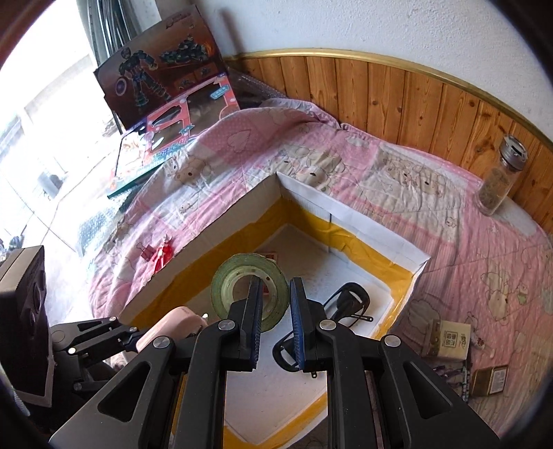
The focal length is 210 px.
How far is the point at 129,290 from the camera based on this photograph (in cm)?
36.0

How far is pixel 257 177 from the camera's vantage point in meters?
0.478

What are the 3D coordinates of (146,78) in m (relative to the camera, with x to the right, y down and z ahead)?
(-0.455, -0.536, 0.512)

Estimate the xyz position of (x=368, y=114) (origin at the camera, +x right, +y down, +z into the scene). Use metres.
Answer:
(0.253, -0.304, 0.468)

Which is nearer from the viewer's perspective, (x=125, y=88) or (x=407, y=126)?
(x=407, y=126)

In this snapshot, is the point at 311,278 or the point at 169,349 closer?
the point at 169,349

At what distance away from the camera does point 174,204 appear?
48.2 centimetres

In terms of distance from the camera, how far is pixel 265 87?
0.603m

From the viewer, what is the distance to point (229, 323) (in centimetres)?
7.9

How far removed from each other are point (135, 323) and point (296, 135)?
0.570 m

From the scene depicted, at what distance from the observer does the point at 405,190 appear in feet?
1.241

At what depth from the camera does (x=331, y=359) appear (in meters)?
0.066

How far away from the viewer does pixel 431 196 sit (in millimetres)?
355

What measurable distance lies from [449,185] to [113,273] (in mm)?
808

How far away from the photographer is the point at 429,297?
0.823ft

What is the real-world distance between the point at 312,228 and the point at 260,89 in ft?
1.856

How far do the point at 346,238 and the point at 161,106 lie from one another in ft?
2.479

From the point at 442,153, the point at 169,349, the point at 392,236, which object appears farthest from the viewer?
the point at 442,153

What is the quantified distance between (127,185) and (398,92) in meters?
0.766

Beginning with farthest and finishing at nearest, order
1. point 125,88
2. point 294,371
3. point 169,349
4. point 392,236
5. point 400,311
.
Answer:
point 125,88
point 294,371
point 392,236
point 400,311
point 169,349

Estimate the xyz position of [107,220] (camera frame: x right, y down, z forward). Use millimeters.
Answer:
(-484, -26, 482)

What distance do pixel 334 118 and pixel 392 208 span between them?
1.133 feet
